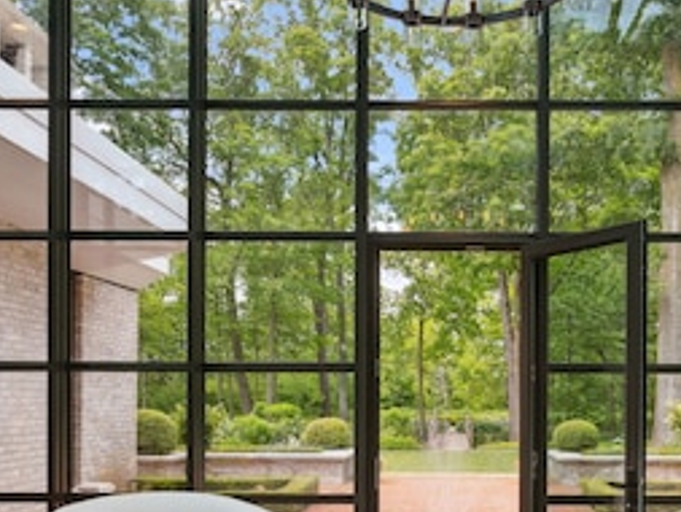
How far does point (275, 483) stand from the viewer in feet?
14.4

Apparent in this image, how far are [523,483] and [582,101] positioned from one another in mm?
1979

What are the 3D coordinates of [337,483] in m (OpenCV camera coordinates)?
(-0.01, 1.16, 4.33)

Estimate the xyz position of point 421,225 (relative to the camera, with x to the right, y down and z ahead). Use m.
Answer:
(0.43, -0.15, 4.50)

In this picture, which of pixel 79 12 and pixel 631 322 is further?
pixel 79 12

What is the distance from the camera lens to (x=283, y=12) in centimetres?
478

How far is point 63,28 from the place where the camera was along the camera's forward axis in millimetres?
4816

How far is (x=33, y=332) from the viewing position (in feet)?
15.3

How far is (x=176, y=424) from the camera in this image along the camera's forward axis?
4.50 meters

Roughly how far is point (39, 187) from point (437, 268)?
3063 mm

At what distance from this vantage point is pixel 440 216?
4.50 meters

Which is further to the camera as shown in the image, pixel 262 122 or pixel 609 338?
pixel 262 122

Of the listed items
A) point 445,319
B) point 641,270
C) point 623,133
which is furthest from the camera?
point 445,319

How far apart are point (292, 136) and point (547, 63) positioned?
1.37 meters

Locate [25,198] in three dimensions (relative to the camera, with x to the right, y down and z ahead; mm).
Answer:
(-1586, -269, 4763)

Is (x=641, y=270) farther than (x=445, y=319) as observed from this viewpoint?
No

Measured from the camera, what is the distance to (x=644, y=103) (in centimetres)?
445

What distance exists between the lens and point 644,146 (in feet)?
14.5

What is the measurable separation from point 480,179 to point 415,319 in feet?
9.57

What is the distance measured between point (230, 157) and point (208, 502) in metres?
1.82

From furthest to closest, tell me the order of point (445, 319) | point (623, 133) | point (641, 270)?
1. point (445, 319)
2. point (623, 133)
3. point (641, 270)

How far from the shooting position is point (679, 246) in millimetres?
4314

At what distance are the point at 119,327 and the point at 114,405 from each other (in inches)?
15.8
